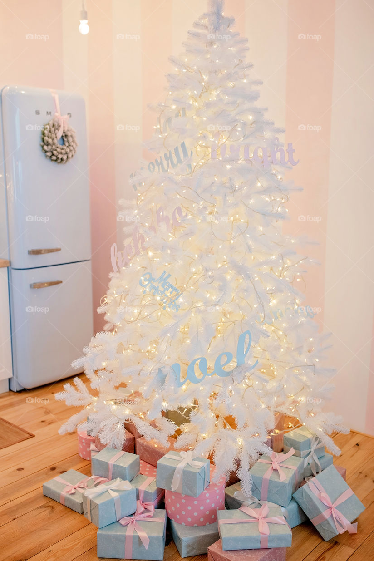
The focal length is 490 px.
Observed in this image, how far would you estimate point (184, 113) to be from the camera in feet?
6.93

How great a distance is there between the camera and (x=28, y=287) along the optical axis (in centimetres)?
297

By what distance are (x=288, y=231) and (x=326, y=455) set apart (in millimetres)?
1206

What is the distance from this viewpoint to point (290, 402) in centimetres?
220

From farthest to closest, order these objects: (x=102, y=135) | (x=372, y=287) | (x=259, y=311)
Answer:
(x=102, y=135), (x=372, y=287), (x=259, y=311)

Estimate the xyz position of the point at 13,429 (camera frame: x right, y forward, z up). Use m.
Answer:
(-0.91, 2.58, -0.78)

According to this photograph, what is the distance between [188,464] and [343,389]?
1240mm

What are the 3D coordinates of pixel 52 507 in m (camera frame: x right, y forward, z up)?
(-0.53, 1.93, -0.90)

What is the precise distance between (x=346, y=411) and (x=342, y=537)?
3.06 feet

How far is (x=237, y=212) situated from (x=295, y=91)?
95cm

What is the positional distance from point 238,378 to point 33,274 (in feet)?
5.31

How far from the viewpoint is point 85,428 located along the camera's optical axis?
209cm

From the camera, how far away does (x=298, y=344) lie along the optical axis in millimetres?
2144

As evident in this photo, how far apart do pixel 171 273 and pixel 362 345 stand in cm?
114

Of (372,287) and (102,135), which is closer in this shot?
(372,287)

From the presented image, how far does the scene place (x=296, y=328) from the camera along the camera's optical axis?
213cm

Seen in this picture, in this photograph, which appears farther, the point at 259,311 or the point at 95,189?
the point at 95,189

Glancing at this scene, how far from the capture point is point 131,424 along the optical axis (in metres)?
2.16

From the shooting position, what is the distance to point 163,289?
6.94 ft

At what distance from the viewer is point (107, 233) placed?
3.61 meters

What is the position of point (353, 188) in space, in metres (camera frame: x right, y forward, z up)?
(0.85, 2.50, 0.47)

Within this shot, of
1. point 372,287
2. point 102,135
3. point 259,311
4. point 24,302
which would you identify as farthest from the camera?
point 102,135

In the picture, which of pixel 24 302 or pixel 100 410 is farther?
pixel 24 302
